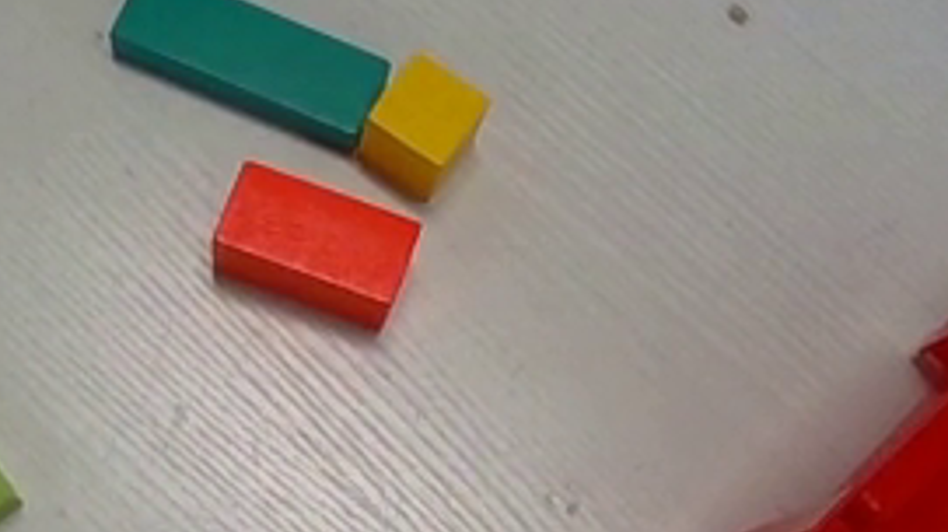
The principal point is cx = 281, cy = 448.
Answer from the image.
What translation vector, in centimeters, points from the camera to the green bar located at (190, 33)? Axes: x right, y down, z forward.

[-2.5, -11.5, 38.1]

